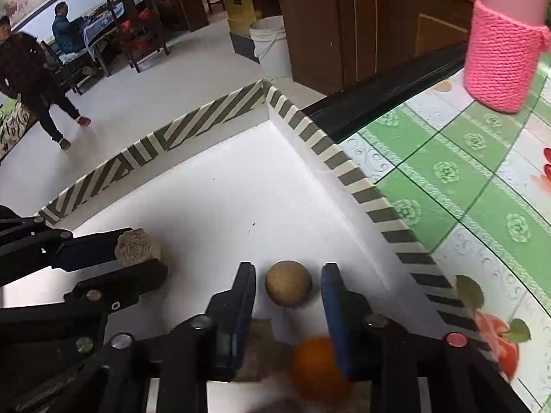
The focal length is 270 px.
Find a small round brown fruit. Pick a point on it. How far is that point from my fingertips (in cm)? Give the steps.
Where the fingertips would meet: at (288, 275), depth: about 12.9 cm
Small round brown fruit: at (289, 284), depth: about 11.9 cm
Ahead = object depth - fingertip depth = 11.9 - 12.9 = -1.0 cm
Right of the fingertips: about 0.0 cm
Down from the fingertips: about 0.1 cm
Total distance = sqrt(ahead^2 + right^2 + down^2) = sqrt((-1.0)^2 + 0.0^2 + 0.1^2) = 1.0 cm
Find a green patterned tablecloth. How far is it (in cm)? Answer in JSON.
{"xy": [477, 197], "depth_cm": 15.5}
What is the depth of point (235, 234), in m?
0.154
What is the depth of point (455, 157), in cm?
17.6
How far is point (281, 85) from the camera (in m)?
1.615
